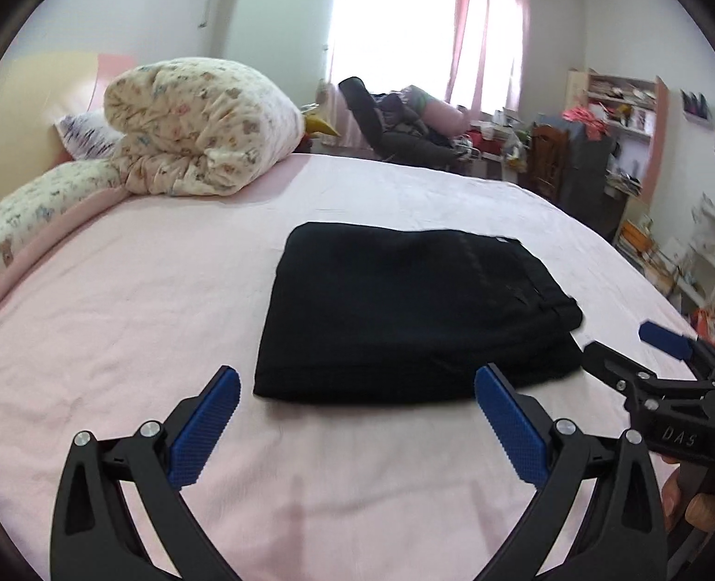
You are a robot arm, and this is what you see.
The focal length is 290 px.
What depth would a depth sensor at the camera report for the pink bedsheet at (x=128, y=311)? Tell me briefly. 239 mm from the camera.
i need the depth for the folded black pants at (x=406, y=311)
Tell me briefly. Around 239 mm.
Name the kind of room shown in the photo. a bedroom
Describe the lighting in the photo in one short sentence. Bright daylight comes through the window at the back, which looks overexposed.
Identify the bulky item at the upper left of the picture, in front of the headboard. a rolled-up floral quilt
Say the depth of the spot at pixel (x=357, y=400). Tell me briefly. I'd say 197 mm.
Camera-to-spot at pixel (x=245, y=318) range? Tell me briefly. I'd estimate 266 mm.
